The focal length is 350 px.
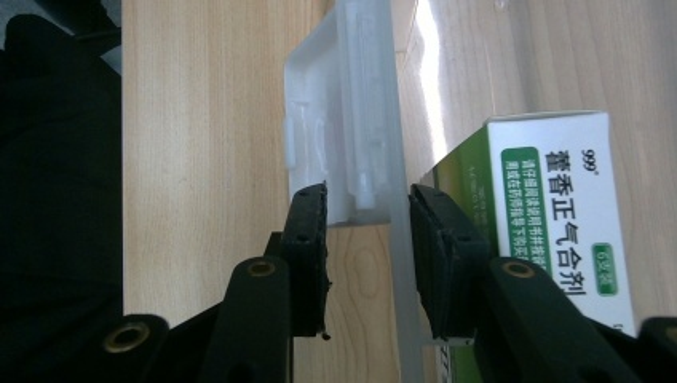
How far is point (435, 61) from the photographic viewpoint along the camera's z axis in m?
0.185

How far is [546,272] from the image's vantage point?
0.080 meters

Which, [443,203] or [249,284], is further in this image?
[443,203]

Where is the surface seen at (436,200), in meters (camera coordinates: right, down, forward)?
(0.025, 0.002, 0.089)

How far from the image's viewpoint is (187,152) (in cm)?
19.0

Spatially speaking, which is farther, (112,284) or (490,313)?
(112,284)

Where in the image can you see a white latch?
(332, 150)

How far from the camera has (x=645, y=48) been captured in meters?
0.176

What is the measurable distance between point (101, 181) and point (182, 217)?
0.212ft

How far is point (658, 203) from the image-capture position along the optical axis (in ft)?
0.549

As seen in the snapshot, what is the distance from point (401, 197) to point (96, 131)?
0.212 m

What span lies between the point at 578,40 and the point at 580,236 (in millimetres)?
152

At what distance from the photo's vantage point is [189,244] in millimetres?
183

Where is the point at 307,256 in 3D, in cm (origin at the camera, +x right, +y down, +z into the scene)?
(-0.7, 1.4, 7.5)

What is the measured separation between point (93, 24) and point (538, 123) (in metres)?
0.480

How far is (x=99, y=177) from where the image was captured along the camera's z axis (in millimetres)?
206

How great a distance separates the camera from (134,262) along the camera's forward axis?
7.26 inches

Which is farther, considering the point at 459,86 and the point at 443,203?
the point at 459,86
